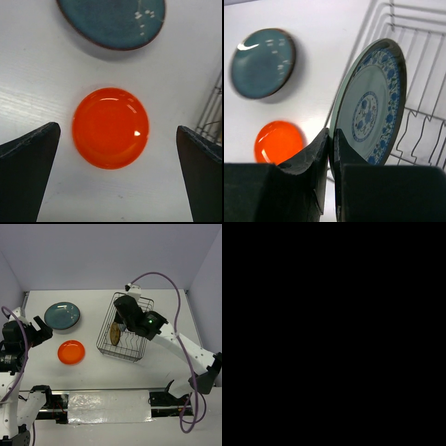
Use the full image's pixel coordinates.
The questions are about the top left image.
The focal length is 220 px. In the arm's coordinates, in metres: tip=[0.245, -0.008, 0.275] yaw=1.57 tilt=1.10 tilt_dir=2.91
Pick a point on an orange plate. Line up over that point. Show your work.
Orange plate: pixel (109, 127)
Going straight down, the gripper lands at: (63, 136)
Error right in the image ~ 0.083 m
Error up in the image ~ 0.018 m
Image right, in the arm's axes = (cos(yaw), sin(yaw)) = (cos(1.57), sin(1.57)) = (0.001, 1.000)
Image up, in the arm's axes = (-sin(yaw), cos(yaw)) = (-1.000, 0.001)
Move = error right * image right + error up * image up = 0.083 * (0.001, 1.000) + 0.018 * (-1.000, 0.001) = (-0.018, 0.083) m
Target = tip + move = (0.245, -0.008) + (-0.018, 0.083) = (0.227, 0.075) m
Distance to move = sqrt((-0.018)**2 + 0.083**2) = 0.085 m
Lined up before the move (within 0.02 m)? 0.085 >= 0.02, so no
